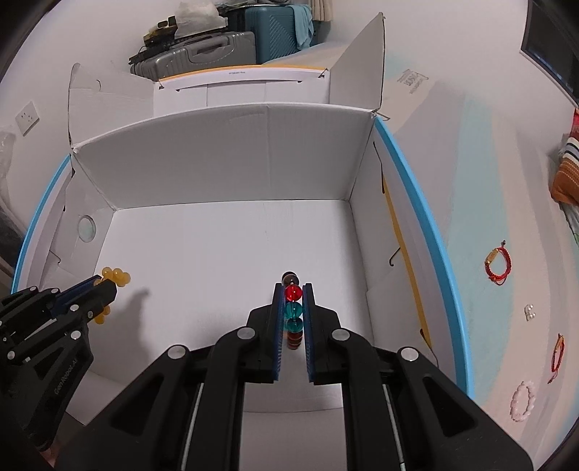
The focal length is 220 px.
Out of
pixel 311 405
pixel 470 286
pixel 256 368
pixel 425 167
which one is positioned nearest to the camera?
pixel 256 368

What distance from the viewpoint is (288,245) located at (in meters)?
0.23

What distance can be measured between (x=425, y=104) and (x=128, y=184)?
0.78m

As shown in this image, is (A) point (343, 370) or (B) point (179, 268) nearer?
(A) point (343, 370)

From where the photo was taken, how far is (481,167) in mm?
369

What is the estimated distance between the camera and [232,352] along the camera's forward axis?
0.07 m

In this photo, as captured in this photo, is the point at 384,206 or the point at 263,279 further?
the point at 263,279

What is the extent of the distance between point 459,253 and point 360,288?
0.15 m

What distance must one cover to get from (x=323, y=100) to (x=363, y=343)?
39.8cm

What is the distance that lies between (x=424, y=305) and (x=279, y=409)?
0.472 ft

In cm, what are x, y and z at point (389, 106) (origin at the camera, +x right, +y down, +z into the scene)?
(24.3, -33.5, 47.0)

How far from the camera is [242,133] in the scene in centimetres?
17.6

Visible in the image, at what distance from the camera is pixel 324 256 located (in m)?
0.22

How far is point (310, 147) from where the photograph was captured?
0.19 metres

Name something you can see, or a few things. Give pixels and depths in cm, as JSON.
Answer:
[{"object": "open box", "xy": [232, 173], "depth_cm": 21.6}, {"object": "bed", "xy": [469, 182], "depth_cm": 32.6}]

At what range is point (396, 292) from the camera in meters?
0.14

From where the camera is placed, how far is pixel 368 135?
180 mm

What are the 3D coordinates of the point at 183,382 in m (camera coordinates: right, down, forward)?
(-0.035, 0.046, 0.053)
